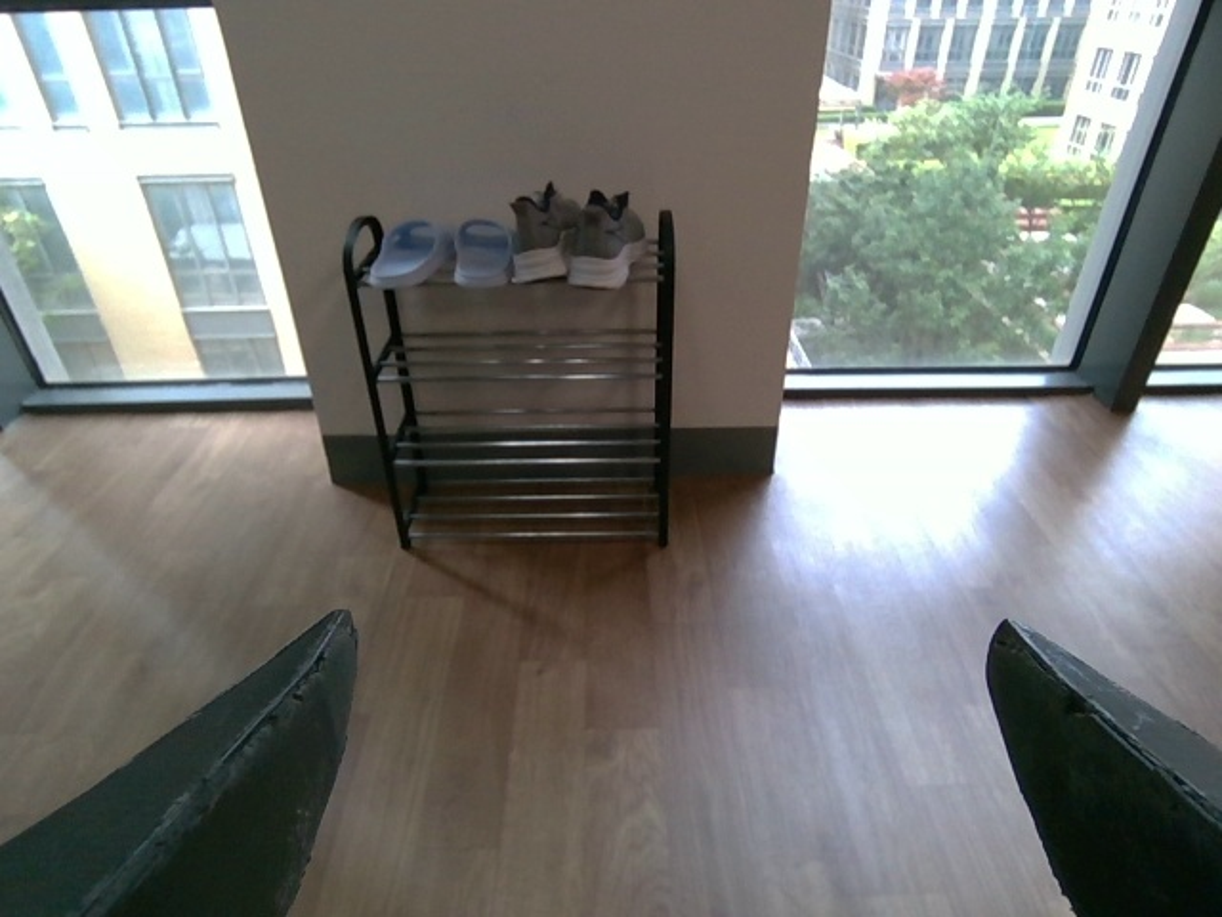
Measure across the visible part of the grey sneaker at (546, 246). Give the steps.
Actual size ≈ 13.8 cm
Edges: (544, 190), (548, 278)
Size in pixels = √((548 - 544)² + (278 - 190)²) = 88 px
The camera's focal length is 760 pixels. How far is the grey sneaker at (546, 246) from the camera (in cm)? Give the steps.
Depth = focal length × actual size / size in pixels = 760 × 13.8 / 88 = 119.2 cm
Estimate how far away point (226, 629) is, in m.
1.157
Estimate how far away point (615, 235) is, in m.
1.123
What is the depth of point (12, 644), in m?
1.129
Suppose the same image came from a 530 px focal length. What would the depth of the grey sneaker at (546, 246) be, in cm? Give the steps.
Depth = focal length × actual size / size in pixels = 530 × 13.8 / 88 = 83.1 cm
